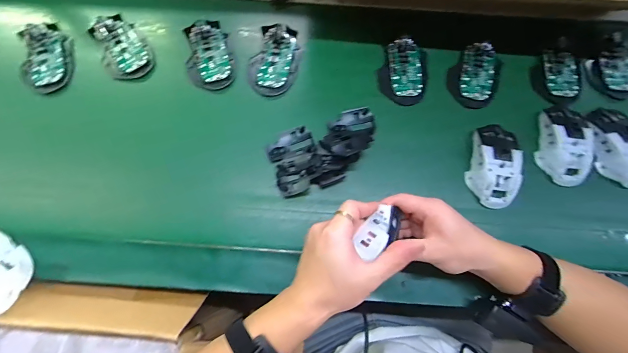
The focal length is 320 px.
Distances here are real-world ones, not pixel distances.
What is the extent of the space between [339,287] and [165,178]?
13.62 inches

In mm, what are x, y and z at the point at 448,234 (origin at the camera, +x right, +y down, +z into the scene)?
(145, 63, 349)

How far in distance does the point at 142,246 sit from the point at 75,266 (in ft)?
0.28

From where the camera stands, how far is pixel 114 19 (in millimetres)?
502

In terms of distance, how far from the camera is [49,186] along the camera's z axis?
0.47 m

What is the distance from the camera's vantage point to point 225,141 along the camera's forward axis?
0.52 m

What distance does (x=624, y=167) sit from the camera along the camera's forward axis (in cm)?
43.5

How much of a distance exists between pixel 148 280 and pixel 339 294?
0.845 feet

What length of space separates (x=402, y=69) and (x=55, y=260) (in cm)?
54.4

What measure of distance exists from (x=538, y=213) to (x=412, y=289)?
204mm

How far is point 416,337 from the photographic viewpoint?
1.493 feet

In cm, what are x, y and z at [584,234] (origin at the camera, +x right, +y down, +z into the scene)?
(36.9, 7.9, 44.3)

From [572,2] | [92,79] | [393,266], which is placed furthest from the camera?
[92,79]

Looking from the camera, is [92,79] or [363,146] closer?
[363,146]

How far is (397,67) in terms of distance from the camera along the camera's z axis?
0.49 metres

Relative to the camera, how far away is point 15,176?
1.500ft

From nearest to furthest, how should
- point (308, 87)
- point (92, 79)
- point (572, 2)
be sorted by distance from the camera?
point (572, 2) → point (92, 79) → point (308, 87)

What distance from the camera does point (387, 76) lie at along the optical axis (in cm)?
48.1

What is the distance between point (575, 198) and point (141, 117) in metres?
0.64

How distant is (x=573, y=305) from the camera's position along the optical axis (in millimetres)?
336

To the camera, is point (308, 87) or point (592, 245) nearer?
point (592, 245)

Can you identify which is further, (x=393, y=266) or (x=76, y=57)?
(x=76, y=57)

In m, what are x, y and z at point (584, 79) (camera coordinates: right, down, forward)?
(0.415, -0.149, 0.499)
